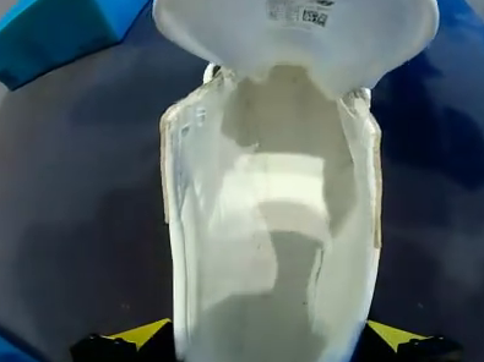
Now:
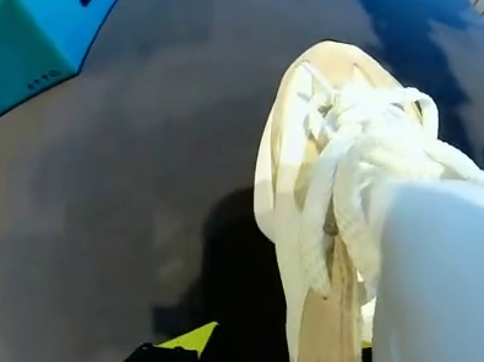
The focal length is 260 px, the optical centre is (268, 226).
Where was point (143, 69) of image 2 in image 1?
[170, 41]
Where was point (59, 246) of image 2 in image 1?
[84, 151]
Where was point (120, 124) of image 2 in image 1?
[147, 74]
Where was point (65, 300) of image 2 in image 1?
[77, 188]
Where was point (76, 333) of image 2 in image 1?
[78, 213]
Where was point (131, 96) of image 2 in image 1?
[158, 57]
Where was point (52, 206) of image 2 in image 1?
[86, 125]
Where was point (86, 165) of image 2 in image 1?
[117, 99]
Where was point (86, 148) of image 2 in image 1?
[120, 89]
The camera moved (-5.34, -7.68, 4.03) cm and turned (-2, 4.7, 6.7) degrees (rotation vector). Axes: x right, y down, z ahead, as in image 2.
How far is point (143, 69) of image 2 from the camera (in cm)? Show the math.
Same point in image 1: (170, 41)
Lens distortion: too large to triangulate
Estimated depth ≈ 17.9 cm
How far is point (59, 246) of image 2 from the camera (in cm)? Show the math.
Same point in image 1: (84, 151)
Lens distortion: too large to triangulate
Estimated depth ≈ 15.2 cm
